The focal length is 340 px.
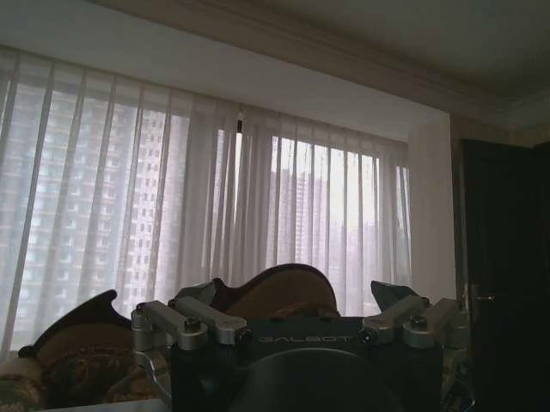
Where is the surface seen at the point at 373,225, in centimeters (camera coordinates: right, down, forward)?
(90.1, 15.0, 314.4)

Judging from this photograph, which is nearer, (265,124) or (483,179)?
(483,179)

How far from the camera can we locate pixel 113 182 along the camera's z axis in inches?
89.70

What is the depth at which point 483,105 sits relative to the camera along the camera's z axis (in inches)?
102.27

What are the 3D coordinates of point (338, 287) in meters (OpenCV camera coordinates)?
(0.528, 0.675, 2.894)

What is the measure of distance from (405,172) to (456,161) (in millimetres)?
1037

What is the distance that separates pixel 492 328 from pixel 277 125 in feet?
7.061

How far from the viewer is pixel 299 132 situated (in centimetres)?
296.1

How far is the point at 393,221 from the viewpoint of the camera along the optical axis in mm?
3264

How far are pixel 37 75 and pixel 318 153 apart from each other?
2.126 meters

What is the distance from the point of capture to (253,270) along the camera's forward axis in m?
2.614

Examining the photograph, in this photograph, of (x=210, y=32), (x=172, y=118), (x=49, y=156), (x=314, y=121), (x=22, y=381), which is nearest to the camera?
(x=22, y=381)

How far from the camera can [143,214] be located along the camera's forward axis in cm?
233.1

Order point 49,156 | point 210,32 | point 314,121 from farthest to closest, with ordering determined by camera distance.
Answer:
1. point 314,121
2. point 49,156
3. point 210,32

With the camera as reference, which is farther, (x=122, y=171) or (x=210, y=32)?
(x=122, y=171)

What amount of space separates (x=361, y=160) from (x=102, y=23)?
2.296m

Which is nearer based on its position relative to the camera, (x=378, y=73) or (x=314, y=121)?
(x=378, y=73)

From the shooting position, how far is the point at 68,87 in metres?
2.237

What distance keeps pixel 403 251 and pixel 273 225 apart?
4.524ft

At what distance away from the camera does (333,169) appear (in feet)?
9.998

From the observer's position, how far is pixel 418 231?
2.618 meters

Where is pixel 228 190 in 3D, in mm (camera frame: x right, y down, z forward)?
(-371, -140, 2614)

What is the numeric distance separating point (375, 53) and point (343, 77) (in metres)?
0.307
